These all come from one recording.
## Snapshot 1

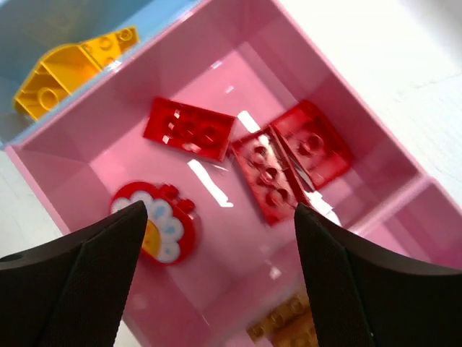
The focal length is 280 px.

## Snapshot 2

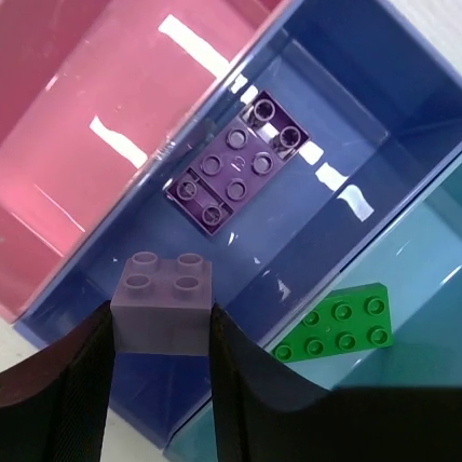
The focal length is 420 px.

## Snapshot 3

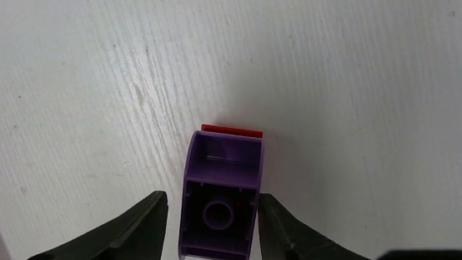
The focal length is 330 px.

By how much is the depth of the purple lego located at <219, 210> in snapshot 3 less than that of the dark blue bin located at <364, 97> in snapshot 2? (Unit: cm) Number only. 4.9
